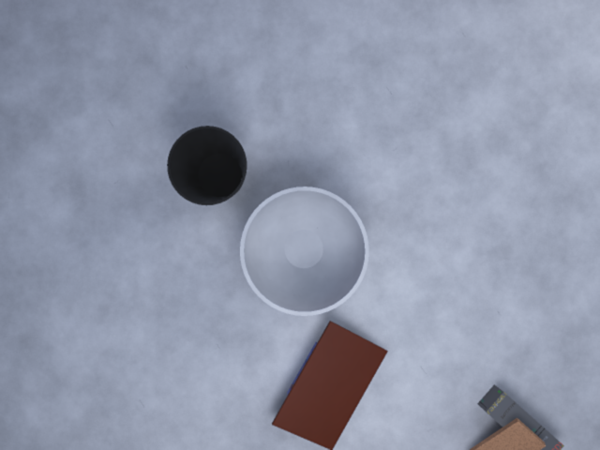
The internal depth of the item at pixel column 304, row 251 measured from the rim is 3.0 inches.
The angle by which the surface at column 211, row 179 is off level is 0 degrees.
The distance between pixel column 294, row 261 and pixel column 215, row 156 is 6.9 inches.
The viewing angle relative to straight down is 1 degree.
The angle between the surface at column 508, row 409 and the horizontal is 0 degrees.
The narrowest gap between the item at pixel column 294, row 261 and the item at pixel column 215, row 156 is 1.1 inches.
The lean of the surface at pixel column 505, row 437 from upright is 66 degrees.
